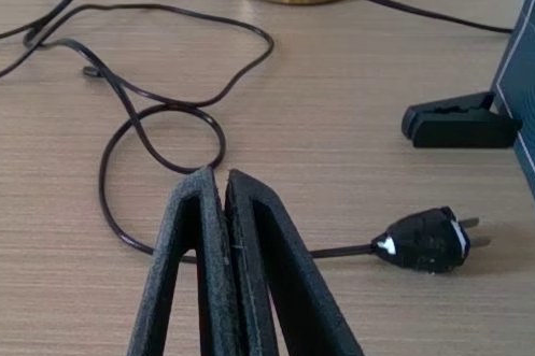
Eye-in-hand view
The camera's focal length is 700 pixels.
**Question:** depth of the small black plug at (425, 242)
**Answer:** Its depth is about 335mm.

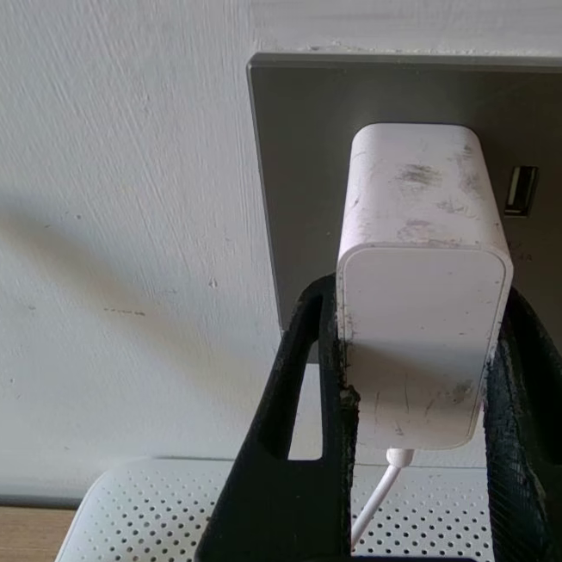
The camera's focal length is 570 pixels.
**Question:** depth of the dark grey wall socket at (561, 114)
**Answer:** Its depth is about 115mm.

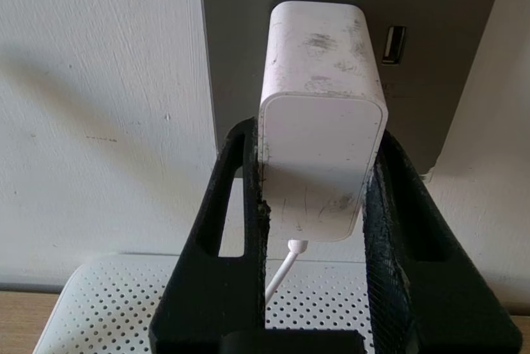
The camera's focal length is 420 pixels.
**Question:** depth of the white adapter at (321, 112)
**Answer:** Its depth is about 97mm.

